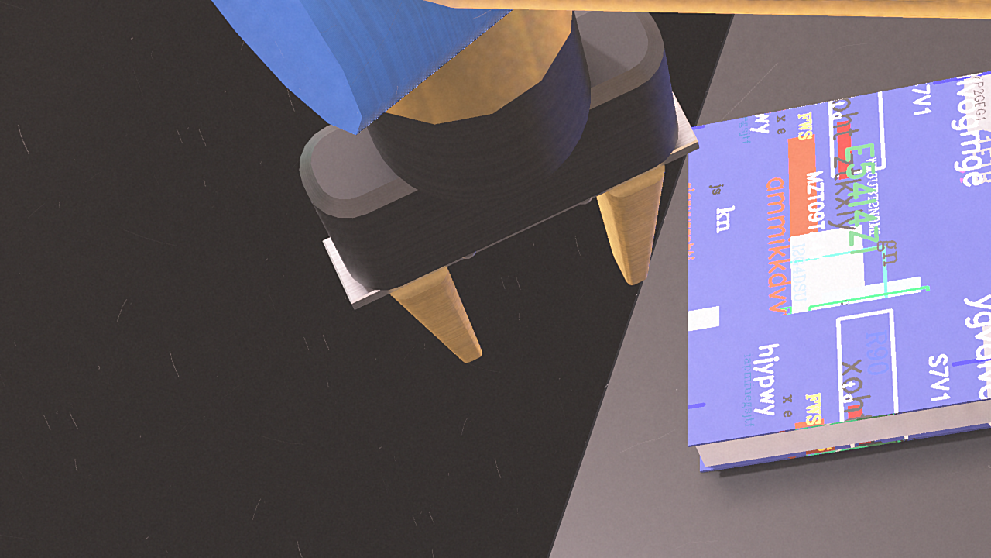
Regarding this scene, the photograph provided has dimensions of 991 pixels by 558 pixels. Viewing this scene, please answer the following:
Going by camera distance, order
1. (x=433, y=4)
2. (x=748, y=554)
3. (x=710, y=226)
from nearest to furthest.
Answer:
(x=433, y=4), (x=748, y=554), (x=710, y=226)

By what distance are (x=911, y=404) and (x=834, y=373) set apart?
0.032m

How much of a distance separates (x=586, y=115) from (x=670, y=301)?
389 mm

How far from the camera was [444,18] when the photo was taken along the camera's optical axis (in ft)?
1.931

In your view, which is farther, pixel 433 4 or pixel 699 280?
pixel 699 280

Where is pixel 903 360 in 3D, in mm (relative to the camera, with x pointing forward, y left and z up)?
(1031, -142, -28)

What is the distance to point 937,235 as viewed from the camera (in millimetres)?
1060

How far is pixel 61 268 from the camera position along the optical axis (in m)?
1.391

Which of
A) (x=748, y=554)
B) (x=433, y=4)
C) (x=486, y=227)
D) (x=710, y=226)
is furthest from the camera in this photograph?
(x=710, y=226)

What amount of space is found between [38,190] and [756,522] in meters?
0.473

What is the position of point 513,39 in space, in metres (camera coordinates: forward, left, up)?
(0.641, -0.004, 0.052)

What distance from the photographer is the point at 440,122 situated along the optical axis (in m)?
0.666

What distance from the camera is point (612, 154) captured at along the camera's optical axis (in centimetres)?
76.2

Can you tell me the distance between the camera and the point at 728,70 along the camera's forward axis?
1.167 metres

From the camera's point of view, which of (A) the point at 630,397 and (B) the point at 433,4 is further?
(A) the point at 630,397

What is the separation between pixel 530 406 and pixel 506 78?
1.224 metres

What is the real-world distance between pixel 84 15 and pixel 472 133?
0.750 meters

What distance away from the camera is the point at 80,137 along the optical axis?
140.0cm

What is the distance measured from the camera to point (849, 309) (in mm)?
1052

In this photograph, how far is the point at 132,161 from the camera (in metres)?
1.442

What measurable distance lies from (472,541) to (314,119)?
1.079 ft

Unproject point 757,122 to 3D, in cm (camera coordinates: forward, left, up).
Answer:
(112.2, -9.9, 5.9)
